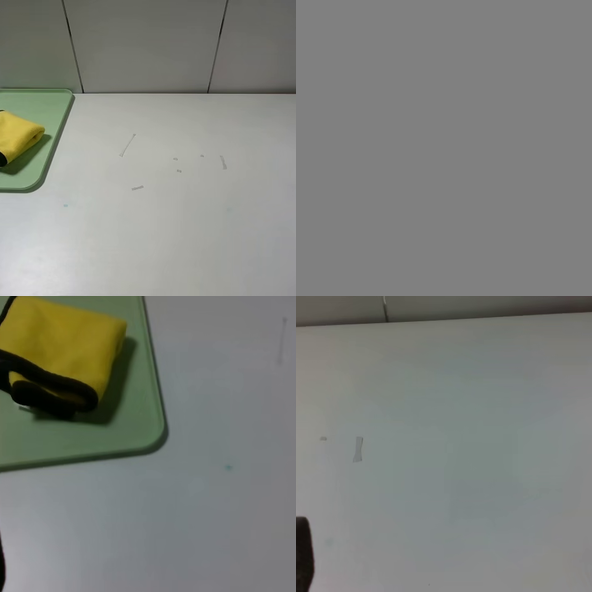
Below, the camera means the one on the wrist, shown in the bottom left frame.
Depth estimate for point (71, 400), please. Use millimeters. 446 mm.
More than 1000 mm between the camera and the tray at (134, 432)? No.
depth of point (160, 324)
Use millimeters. 541 mm.
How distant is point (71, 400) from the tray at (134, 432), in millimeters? 81 mm.
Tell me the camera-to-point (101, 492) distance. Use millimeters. 432 mm.
